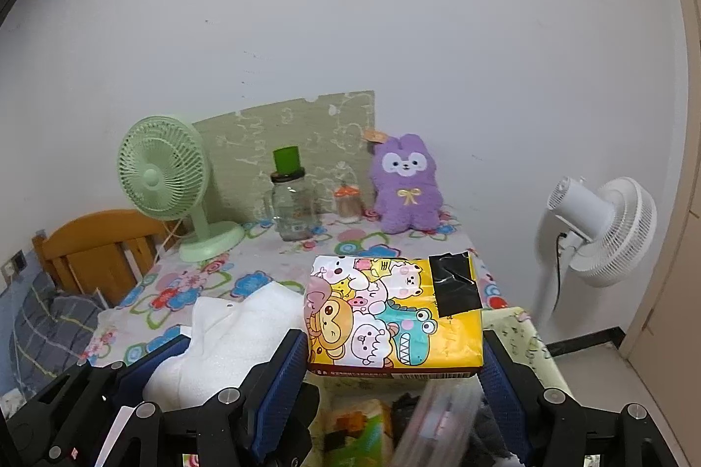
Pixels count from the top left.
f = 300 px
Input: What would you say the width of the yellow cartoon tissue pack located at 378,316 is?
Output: 6.9 centimeters
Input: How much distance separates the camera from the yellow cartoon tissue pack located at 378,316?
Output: 11.5 centimeters
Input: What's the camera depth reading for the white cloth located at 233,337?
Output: 11.1 centimeters
